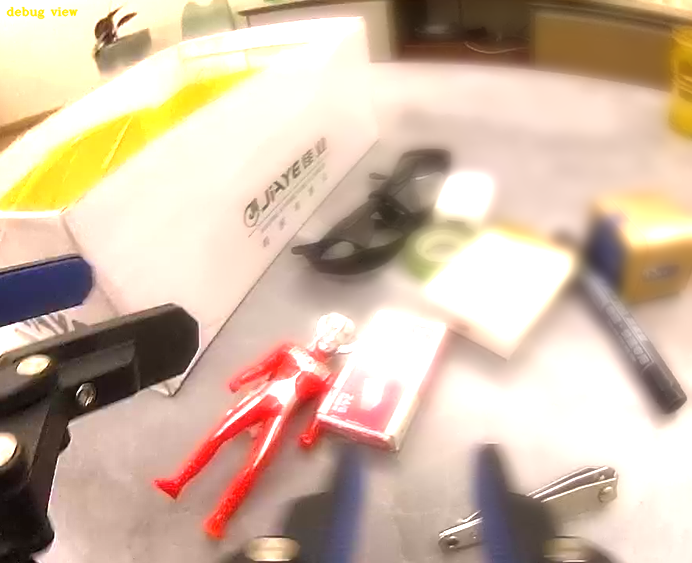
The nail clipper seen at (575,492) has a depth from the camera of 16 cm.
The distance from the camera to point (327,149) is 36 cm.
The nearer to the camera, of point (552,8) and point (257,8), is point (552,8).
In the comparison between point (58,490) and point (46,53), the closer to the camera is point (58,490).
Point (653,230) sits 22 cm from the camera.
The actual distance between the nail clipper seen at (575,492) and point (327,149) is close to 29 cm.
